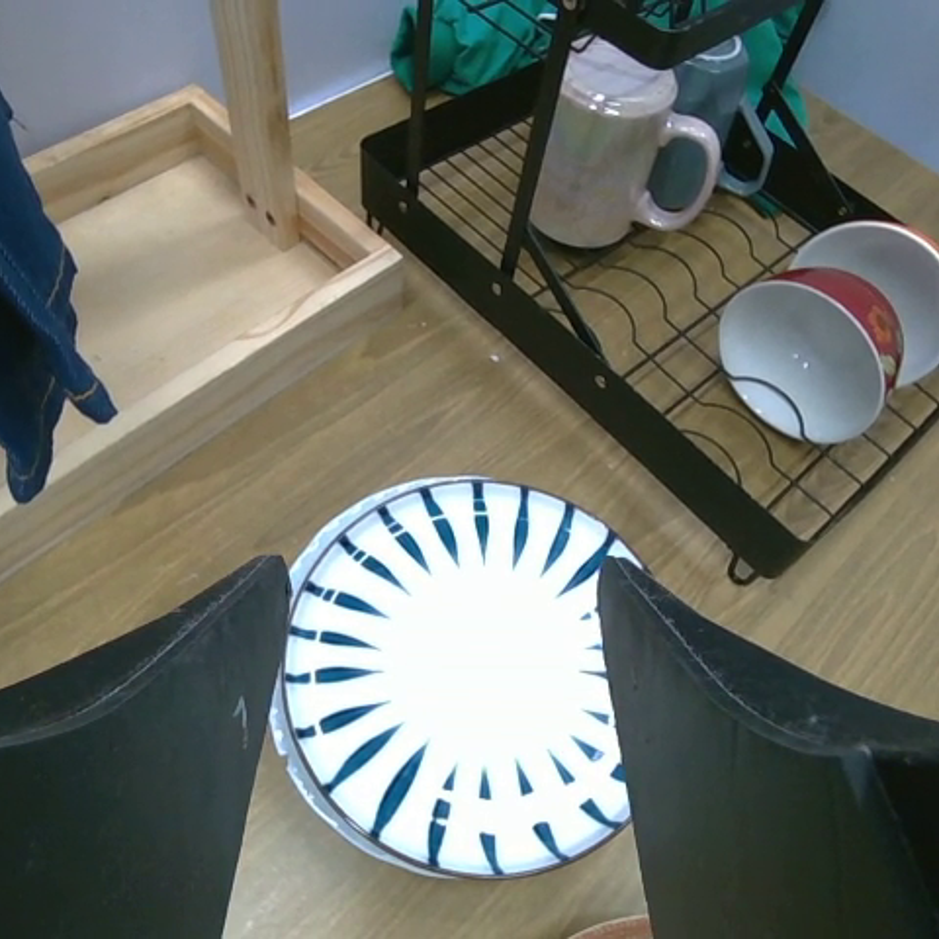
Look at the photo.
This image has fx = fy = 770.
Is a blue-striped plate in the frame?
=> yep
